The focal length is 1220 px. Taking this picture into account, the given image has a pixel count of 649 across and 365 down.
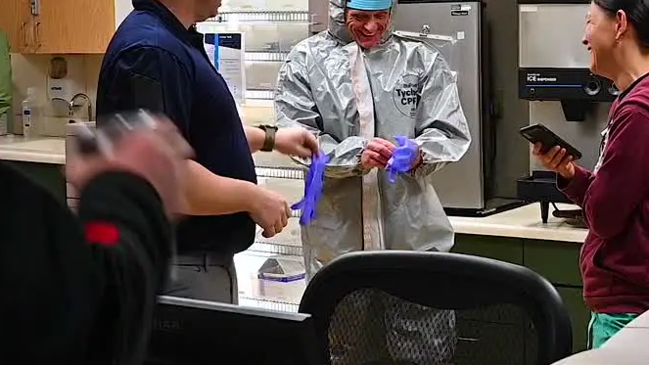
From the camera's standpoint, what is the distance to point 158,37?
2.73m

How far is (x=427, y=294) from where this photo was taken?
205 centimetres

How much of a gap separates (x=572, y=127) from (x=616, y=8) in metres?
1.76

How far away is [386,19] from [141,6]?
139 cm

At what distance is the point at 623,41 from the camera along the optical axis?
9.45 feet

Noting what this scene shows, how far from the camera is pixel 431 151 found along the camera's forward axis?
3.99 m

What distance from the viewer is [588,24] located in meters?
2.97

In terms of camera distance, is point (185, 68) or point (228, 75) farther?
point (228, 75)

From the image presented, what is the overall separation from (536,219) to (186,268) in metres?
1.92

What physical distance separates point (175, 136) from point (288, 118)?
9.69 feet

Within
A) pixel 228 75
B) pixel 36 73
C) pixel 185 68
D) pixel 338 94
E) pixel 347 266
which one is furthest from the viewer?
pixel 36 73

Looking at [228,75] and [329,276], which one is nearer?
[329,276]

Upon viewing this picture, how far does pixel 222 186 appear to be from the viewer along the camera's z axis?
2.58 meters

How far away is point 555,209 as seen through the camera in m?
4.39

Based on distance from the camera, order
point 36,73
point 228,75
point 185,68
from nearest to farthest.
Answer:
point 185,68, point 228,75, point 36,73

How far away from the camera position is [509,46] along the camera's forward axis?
15.2 feet

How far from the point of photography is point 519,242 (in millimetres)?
4299

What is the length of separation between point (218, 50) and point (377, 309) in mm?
3283

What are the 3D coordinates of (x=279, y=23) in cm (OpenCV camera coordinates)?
(-19, -68, 521)

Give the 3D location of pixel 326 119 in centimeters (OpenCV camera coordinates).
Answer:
(1, -21, 409)

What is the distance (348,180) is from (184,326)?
7.96ft

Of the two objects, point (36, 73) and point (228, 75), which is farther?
point (36, 73)

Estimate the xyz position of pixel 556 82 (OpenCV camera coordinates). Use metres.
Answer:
(0.84, -0.36, 4.41)
